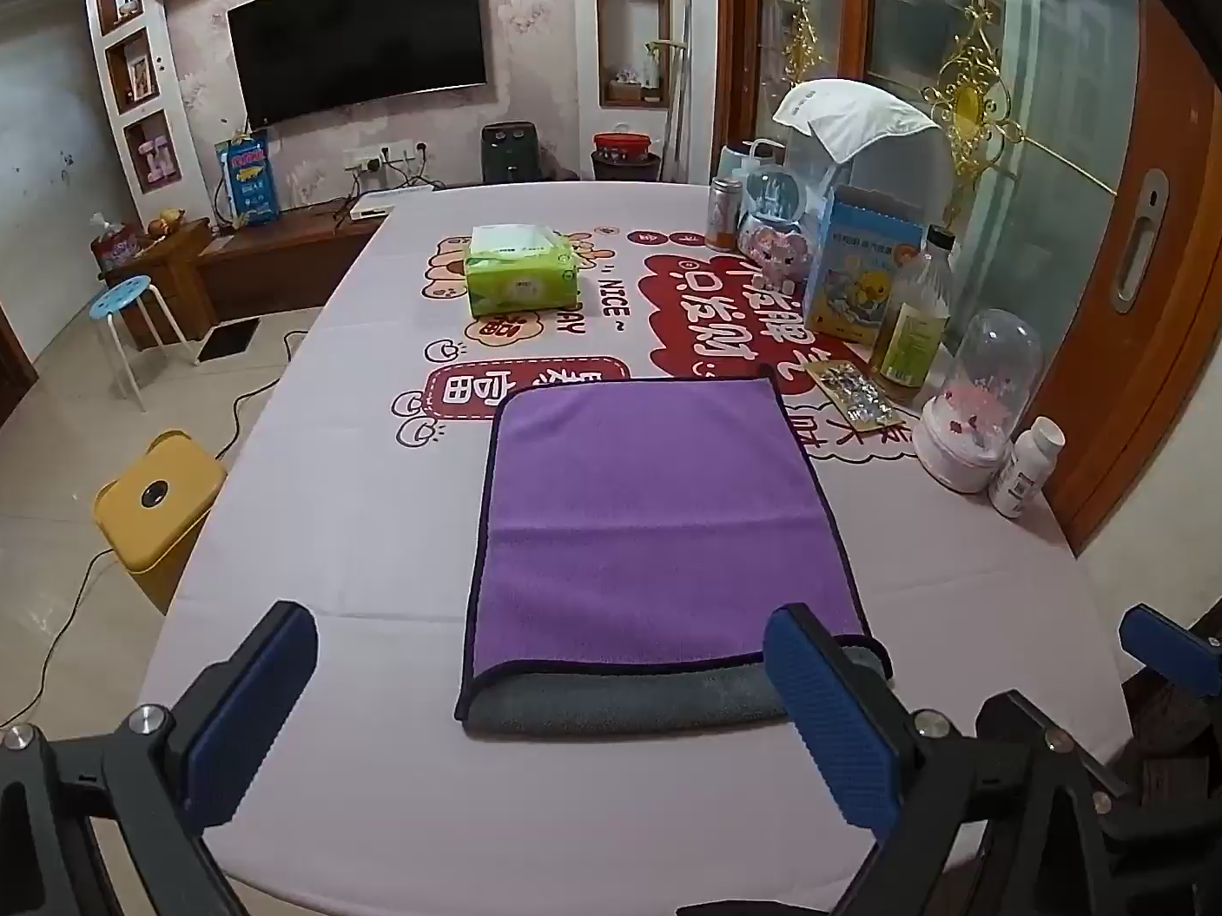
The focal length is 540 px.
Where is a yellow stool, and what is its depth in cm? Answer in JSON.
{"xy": [156, 503], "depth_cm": 86.9}
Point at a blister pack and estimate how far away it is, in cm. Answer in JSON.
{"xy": [860, 394], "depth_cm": 51.2}
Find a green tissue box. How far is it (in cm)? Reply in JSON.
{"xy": [525, 273], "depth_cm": 61.5}
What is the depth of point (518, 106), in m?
1.93
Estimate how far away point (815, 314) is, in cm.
59.1
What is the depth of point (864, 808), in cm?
6.0
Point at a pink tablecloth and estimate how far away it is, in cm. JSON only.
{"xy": [365, 529], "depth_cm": 43.4}
